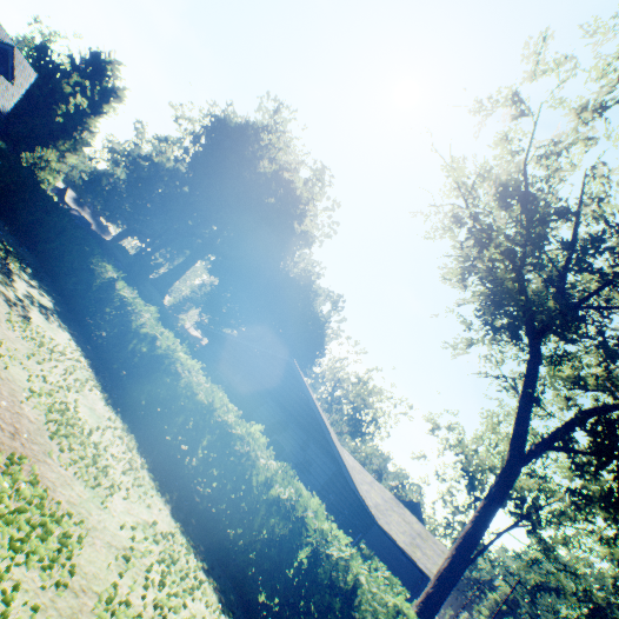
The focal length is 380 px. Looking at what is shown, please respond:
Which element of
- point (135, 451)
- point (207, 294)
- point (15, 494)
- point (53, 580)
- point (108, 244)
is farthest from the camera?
point (207, 294)

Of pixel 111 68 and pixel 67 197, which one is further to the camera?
pixel 67 197

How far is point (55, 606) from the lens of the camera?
3793 mm

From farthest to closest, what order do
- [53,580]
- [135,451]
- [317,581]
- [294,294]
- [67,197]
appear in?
[67,197] > [294,294] > [135,451] > [317,581] > [53,580]

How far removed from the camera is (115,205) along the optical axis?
6985cm

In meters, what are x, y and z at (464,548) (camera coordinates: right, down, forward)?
(5.33, 8.34, 13.73)

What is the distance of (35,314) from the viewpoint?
34.2 ft

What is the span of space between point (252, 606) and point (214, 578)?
3.53 ft

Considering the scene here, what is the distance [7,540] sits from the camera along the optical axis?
3.86 m

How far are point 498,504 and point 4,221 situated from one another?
79.9 ft

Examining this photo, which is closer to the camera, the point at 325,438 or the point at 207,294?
the point at 325,438

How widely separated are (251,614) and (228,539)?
58.3 inches

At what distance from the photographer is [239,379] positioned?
1991 cm

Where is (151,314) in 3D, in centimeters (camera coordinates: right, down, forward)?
(-664, 21, 1529)

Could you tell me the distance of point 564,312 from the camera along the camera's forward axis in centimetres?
1546

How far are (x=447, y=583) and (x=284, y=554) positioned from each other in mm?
7978

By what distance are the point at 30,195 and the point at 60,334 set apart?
15228 millimetres

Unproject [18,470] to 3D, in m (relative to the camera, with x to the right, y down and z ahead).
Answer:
(-3.81, 2.09, 4.71)

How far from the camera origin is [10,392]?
241 inches

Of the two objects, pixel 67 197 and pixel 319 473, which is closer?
pixel 319 473

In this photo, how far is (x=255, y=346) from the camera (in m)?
20.2

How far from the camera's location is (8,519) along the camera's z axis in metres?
4.00

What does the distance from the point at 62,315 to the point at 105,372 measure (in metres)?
3.07
